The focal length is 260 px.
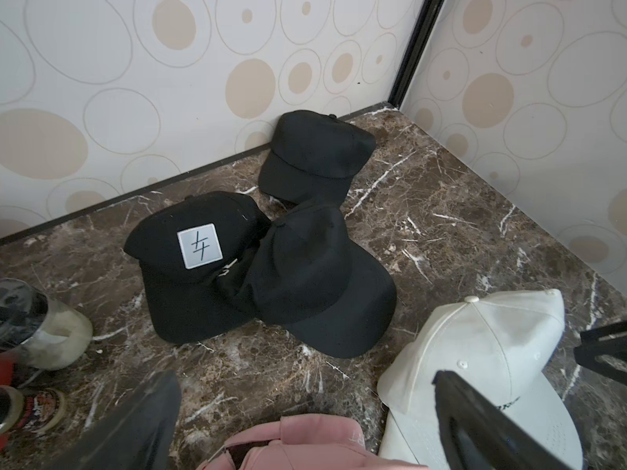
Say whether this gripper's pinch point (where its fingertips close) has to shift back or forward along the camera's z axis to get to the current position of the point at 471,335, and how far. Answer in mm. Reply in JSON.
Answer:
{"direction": "forward", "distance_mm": 171}

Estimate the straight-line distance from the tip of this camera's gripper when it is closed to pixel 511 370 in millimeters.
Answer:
247

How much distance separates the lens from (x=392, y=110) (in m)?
0.69

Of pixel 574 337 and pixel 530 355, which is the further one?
pixel 574 337

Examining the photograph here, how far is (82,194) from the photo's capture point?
43.6cm

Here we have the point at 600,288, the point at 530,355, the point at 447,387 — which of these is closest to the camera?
the point at 447,387

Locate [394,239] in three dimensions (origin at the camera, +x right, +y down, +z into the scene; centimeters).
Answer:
(14.5, 0.7, 47.8)

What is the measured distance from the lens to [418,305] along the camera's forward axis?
1.371 ft

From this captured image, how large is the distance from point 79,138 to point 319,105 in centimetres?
46.5

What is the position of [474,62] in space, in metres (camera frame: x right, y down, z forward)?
(0.350, -0.353, 0.584)

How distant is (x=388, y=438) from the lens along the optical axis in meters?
0.31

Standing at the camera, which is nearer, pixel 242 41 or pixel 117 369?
pixel 117 369

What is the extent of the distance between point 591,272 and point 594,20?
39.5 cm

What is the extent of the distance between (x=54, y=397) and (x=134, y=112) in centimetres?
37.2

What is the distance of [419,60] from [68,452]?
2.717 feet

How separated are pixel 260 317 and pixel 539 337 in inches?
11.49

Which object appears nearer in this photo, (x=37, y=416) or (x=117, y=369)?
(x=37, y=416)

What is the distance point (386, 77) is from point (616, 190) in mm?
512

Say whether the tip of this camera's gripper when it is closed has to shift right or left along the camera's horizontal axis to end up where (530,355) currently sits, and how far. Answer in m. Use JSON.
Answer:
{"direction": "right", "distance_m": 0.200}

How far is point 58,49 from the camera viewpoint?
31.0cm

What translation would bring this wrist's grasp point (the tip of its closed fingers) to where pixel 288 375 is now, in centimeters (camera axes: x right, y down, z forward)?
(-3.0, 12.1, 24.5)

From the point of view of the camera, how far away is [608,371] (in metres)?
0.25

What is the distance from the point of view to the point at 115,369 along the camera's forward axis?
0.32m

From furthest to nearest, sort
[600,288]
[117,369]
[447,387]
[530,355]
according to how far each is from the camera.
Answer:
1. [600,288]
2. [117,369]
3. [530,355]
4. [447,387]

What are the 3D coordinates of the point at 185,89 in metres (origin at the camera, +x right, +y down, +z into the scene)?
(-0.214, -0.227, 0.429)

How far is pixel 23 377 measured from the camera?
0.30m

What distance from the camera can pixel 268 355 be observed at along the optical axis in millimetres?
350
